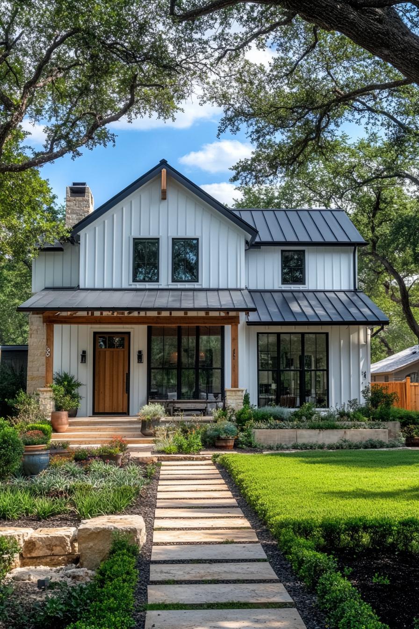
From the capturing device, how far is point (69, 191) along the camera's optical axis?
18.9 meters

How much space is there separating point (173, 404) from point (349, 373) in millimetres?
5580

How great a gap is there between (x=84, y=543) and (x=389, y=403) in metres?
12.3

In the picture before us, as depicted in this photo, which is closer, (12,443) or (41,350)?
(12,443)

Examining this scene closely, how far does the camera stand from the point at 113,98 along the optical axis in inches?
677

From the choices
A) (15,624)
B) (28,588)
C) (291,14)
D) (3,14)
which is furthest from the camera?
(3,14)

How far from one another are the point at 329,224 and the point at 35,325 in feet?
34.1

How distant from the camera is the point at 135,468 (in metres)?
9.82

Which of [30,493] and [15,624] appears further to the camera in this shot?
[30,493]

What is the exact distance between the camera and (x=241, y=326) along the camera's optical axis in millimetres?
17109

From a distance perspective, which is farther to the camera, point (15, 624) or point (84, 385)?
point (84, 385)

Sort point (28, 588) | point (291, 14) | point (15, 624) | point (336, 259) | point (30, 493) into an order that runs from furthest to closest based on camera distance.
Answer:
point (336, 259) > point (291, 14) > point (30, 493) > point (28, 588) > point (15, 624)

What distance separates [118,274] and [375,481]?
423 inches

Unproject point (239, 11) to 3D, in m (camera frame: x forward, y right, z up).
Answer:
(11.15, 0.60, 6.03)

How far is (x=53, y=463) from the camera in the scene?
9.99 metres

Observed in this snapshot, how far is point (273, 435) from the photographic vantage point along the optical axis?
1402cm

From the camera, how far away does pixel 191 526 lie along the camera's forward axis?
6910 mm

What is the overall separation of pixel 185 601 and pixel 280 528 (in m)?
1.78

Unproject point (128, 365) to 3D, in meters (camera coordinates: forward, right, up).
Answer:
(17.03, -2.47, -1.55)

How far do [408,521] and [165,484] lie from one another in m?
4.65

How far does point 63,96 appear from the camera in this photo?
16.6 m

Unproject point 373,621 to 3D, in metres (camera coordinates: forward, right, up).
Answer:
(3.66, 1.07, -2.01)

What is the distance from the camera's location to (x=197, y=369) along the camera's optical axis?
16906mm
